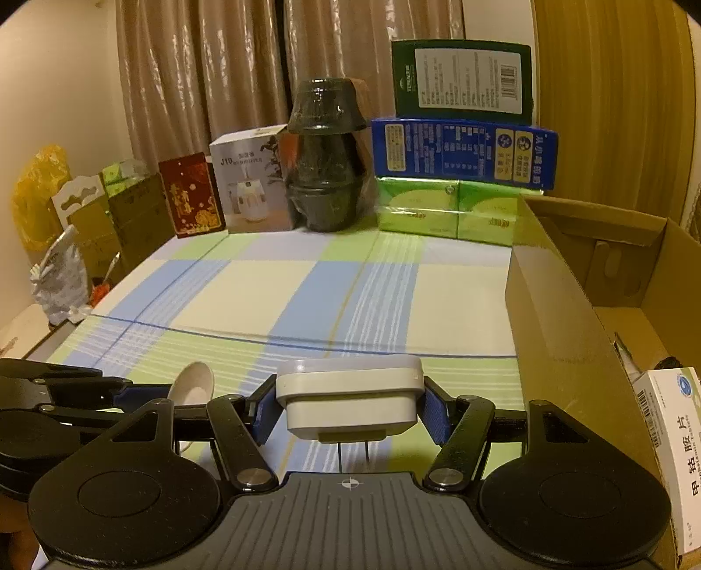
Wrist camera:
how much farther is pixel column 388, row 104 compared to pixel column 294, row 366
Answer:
113.5cm
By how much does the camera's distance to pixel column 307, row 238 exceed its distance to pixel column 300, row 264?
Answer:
7.1cm
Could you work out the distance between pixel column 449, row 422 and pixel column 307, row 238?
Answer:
48.0cm
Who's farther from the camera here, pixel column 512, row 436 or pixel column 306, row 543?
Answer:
pixel column 512, row 436
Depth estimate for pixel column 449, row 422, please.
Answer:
9.4cm
